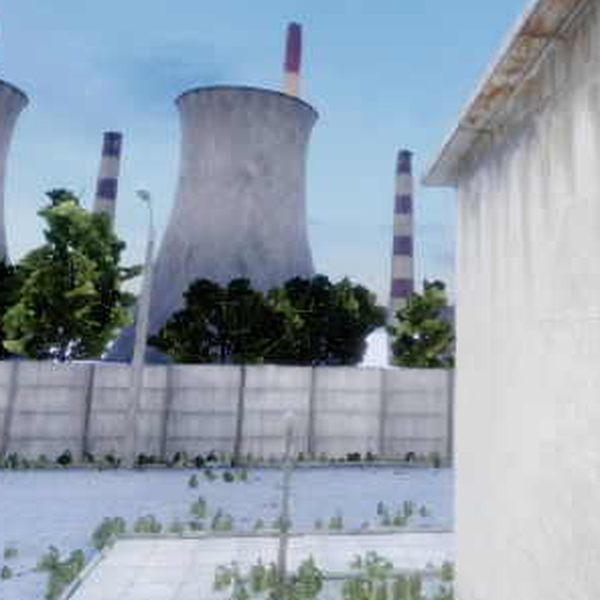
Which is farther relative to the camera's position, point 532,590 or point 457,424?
point 457,424

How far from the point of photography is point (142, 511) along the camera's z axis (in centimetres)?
2071

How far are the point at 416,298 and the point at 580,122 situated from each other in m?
27.2

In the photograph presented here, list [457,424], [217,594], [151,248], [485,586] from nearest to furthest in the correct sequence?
[485,586] → [457,424] → [217,594] → [151,248]

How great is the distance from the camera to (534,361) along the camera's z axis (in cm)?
780

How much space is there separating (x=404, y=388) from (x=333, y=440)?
359 centimetres

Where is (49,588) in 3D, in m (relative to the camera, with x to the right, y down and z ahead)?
(-4.66, 5.38, 14.59)

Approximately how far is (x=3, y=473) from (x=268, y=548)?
43.0 feet

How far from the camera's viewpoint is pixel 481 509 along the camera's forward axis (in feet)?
32.6

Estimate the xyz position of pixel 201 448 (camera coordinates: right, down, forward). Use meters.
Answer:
(-3.61, 5.59, 27.95)

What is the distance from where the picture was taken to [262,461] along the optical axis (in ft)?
89.9

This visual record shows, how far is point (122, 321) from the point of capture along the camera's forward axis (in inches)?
1276

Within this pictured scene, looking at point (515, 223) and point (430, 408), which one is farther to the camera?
point (430, 408)

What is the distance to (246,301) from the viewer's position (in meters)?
31.1

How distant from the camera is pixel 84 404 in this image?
91.7 ft

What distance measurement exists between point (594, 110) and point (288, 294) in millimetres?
27930

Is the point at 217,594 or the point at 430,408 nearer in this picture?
the point at 217,594

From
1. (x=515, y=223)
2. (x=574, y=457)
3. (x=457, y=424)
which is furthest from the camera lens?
(x=457, y=424)

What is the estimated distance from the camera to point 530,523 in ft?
26.1

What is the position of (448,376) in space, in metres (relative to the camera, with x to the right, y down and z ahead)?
(6.55, 3.08, 28.07)

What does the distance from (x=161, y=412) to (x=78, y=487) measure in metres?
4.70

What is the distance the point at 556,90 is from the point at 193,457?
23.6m

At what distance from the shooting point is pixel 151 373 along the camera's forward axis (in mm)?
27828
